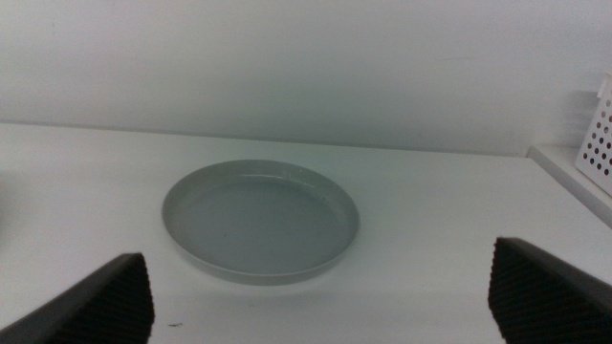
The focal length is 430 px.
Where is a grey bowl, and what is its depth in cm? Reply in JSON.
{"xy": [262, 219], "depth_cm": 43.2}
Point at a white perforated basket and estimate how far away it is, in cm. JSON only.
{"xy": [594, 159], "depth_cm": 56.6}
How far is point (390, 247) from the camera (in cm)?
42.0
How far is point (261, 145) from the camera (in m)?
0.581
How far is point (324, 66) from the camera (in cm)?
59.7
